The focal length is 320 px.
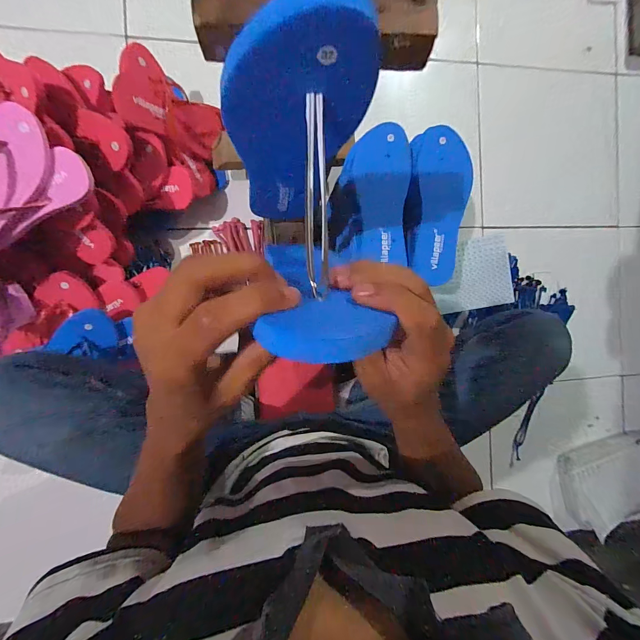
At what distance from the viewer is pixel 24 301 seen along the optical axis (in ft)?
1.681

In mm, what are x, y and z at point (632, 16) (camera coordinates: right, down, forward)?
(796, -772, 813)

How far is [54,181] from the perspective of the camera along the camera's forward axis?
1.420ft

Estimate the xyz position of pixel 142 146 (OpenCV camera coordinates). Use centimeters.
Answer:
(-29.9, -29.3, 53.8)

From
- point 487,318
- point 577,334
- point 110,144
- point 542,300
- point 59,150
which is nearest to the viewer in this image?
point 59,150

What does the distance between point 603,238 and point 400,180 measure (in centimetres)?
66.6

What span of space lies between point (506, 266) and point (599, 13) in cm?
69.6

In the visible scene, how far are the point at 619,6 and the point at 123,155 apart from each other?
3.944ft

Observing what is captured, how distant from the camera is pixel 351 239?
49.0cm

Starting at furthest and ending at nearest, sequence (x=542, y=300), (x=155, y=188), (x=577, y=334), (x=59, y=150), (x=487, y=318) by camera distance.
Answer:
(x=577, y=334) > (x=542, y=300) > (x=487, y=318) > (x=155, y=188) > (x=59, y=150)

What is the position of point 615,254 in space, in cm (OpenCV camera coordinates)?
(72.5, -16.0, 78.4)

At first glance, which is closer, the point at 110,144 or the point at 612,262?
the point at 110,144

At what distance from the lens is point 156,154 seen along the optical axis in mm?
554

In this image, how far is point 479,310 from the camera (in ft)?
2.364

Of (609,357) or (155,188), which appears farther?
(609,357)

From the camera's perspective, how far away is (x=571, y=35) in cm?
82.3

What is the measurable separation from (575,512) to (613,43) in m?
1.174

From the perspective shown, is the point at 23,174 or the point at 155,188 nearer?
the point at 23,174

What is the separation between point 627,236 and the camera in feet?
2.552

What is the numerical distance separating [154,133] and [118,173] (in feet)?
0.295

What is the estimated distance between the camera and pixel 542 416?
2.754 ft

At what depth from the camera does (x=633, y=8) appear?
811 mm

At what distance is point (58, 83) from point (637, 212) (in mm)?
1272
